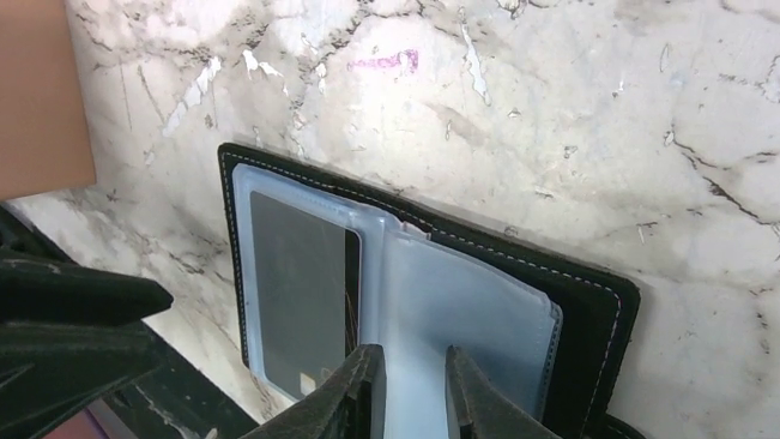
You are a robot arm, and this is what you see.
Q: Figure out whether the black cover @ column 596, row 296 lies left or right of the hand.
A: Right
